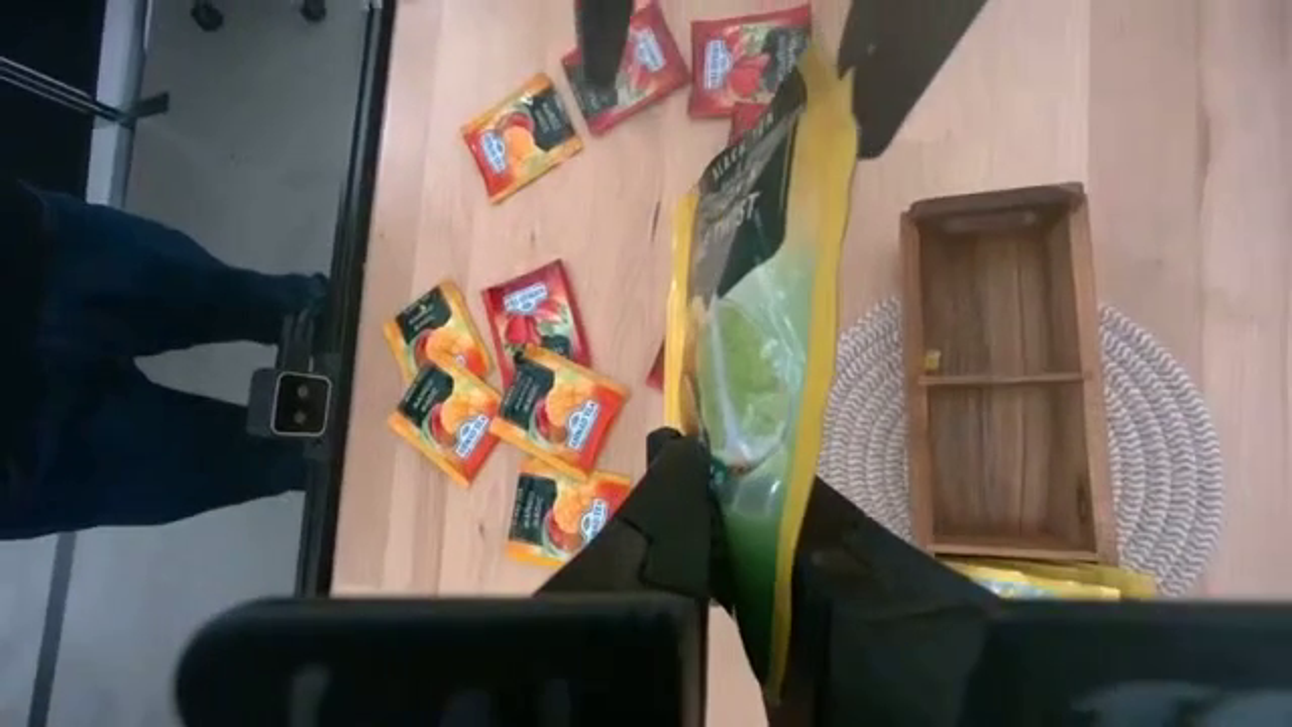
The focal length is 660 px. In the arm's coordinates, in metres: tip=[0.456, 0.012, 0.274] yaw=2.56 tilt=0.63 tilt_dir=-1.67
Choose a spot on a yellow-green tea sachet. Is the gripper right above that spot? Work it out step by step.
Yellow-green tea sachet: pixel (758, 303)
Where the gripper would land: (819, 482)
Error right in the picture ≈ 0.013 m, after correcting for the viewing angle (in raw pixels, the point is left of the landing spot)
Error up in the picture ≈ 0.022 m
Picture right, in the arm's axes = (cos(yaw), sin(yaw)) = (cos(2.56), sin(2.56)) = (-0.836, 0.549)
Picture up, in the arm's axes = (-sin(yaw), cos(yaw)) = (-0.549, -0.836)
Move = error right * picture right + error up * picture up = 0.013 * (-0.836, 0.549) + 0.022 * (-0.549, -0.836) = (-0.023, -0.011) m
Target = tip + move = (0.456, 0.012) + (-0.023, -0.011) = (0.433, 0.001) m
Distance to move = sqrt((-0.023)^2 + (-0.011)^2) = 0.025 m
Lined up (within 0.02 m)? 0.025 >= 0.02, so no
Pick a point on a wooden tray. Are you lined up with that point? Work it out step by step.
Wooden tray: pixel (1002, 364)
Where the gripper would land: (819, 482)
Error right in the picture ≈ 0.094 m
Error up in the picture ≈ 0.058 m
Picture right, in the arm's axes = (cos(yaw), sin(yaw)) = (cos(2.56), sin(2.56)) = (-0.836, 0.549)
Picture up, in the arm's axes = (-sin(yaw), cos(yaw)) = (-0.549, -0.836)
Move = error right * picture right + error up * picture up = 0.094 * (-0.836, 0.549) + 0.058 * (-0.549, -0.836) = (-0.110, 0.003) m
Target = tip + move = (0.456, 0.012) + (-0.110, 0.003) = (0.346, 0.015) m
Distance to move = sqrt((-0.110)^2 + 0.003^2) = 0.110 m
Lined up (within 0.02 m)? 0.110 >= 0.02, so no
